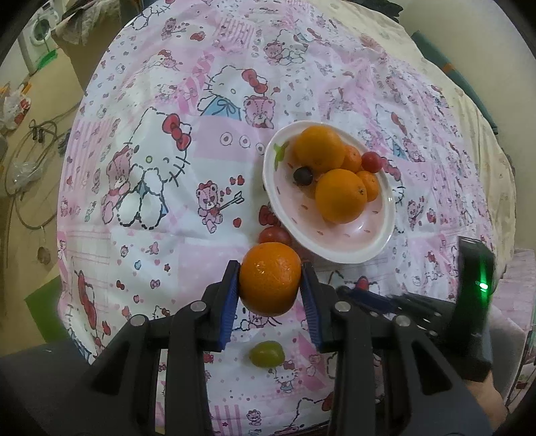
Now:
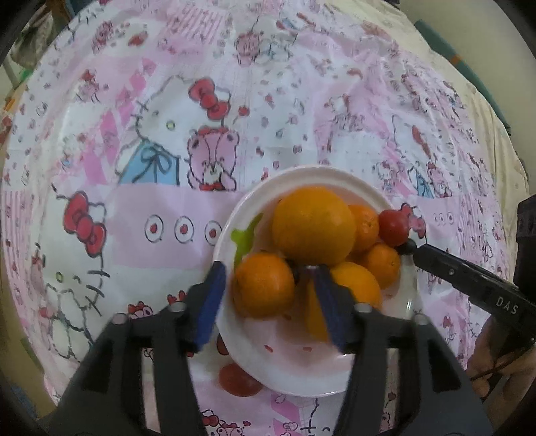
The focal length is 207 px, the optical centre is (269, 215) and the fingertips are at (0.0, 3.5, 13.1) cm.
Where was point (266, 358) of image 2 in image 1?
[294, 224]
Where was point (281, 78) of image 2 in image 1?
[298, 74]
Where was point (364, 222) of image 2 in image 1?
[350, 152]
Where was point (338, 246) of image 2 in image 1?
[334, 158]
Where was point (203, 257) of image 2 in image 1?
[255, 159]
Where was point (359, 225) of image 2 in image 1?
[347, 152]
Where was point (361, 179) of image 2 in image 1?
[349, 134]
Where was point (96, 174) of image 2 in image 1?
[185, 108]
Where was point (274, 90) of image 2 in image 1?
[294, 80]
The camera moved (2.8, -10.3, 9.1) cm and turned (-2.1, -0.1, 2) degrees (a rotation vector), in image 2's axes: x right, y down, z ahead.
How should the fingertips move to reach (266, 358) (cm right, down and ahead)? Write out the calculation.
Same point in image 1: (294, 224)
Lens distortion: too large to triangulate
Estimated depth ~ 12.3 cm
Right of the camera ~ -0.2 cm
Down from the camera ~ 10.3 cm
From the fingertips = (right, down, depth) - fingertips = (-0.2, 10.3, 12.3) - (0.0, 3.5, 13.1) = (-0.2, 6.8, -0.8) cm
Between the fingers? no
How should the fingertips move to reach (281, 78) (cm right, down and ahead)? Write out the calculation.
Same point in image 1: (298, 74)
Lens distortion: too large to triangulate
Estimated depth ~ 19.4 cm
Right of the camera ~ 1.4 cm
Down from the camera ~ -15.2 cm
From the fingertips = (right, down, depth) - fingertips = (1.4, -15.2, 19.4) - (0.0, 3.5, 13.1) = (1.4, -18.7, 6.3) cm
Between the fingers? no
